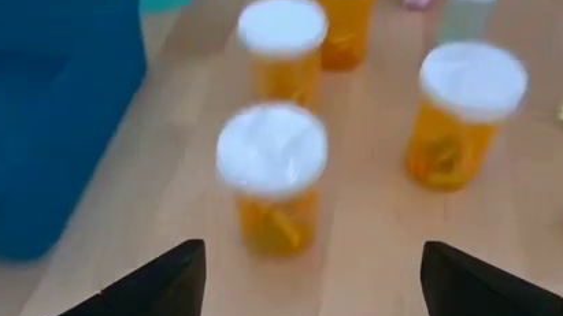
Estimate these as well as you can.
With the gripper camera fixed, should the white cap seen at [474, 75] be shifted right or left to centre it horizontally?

Left

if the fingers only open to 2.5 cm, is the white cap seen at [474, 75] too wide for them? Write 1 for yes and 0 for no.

1

